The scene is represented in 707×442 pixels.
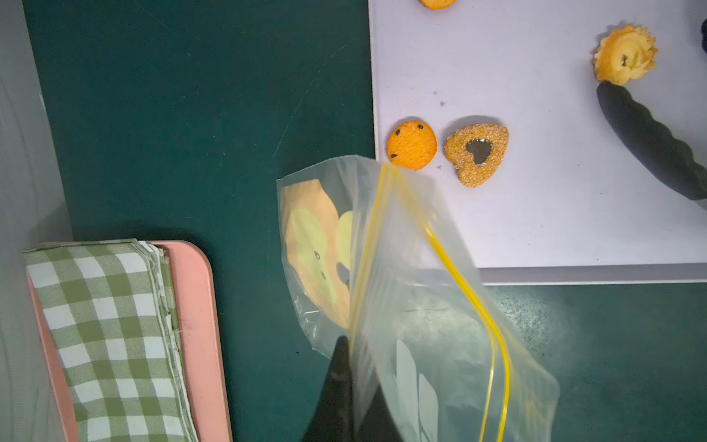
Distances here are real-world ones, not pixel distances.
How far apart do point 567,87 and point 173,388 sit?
47.4 cm

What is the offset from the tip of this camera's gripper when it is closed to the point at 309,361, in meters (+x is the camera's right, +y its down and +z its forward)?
(-0.043, 0.099, 0.171)

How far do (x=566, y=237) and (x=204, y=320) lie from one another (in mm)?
361

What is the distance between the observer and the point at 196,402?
284 mm

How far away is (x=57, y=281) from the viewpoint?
26.5 cm

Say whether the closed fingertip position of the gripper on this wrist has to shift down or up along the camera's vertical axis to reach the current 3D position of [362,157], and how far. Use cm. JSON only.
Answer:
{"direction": "up", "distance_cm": 9.8}

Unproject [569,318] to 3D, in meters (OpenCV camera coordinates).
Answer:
(0.202, 0.091, 0.229)

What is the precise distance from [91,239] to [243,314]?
0.615 feet

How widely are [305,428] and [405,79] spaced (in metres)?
0.355

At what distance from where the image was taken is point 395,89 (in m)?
0.215

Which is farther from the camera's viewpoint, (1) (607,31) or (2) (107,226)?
(2) (107,226)

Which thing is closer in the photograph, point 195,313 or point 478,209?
point 478,209

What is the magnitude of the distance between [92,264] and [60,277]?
0.040 m

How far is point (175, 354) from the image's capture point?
0.892 ft

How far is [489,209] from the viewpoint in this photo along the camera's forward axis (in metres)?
0.221

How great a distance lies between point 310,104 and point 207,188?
0.428 ft

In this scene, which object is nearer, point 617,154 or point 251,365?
point 617,154

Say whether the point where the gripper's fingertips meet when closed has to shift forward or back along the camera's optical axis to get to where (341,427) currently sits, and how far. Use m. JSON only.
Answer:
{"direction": "back", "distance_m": 0.036}

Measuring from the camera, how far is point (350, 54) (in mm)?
217

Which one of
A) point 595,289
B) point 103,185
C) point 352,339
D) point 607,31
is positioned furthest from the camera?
point 103,185

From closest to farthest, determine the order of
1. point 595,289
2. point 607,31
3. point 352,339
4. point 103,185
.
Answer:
point 352,339, point 607,31, point 595,289, point 103,185

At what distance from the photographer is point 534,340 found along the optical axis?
235 millimetres

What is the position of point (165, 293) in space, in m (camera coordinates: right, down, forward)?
(-0.195, 0.080, 0.262)

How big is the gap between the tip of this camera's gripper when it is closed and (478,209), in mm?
179

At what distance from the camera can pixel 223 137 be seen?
9.50 inches

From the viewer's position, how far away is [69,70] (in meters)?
0.250

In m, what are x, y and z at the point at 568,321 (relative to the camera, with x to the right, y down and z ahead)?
(0.202, 0.094, 0.229)
